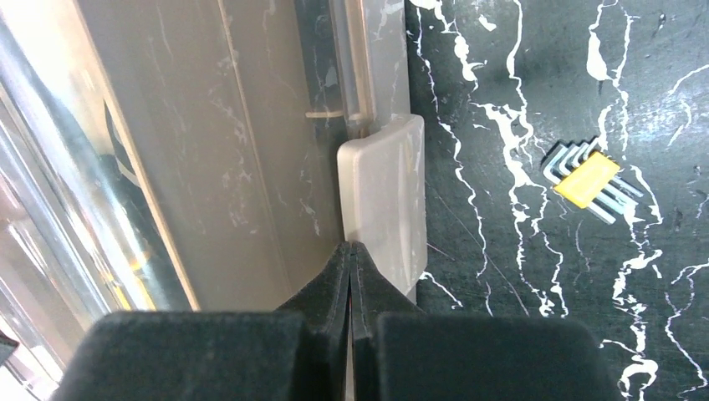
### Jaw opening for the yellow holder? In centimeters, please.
approx. 2.0 centimetres

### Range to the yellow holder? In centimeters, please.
approx. 23.1 centimetres

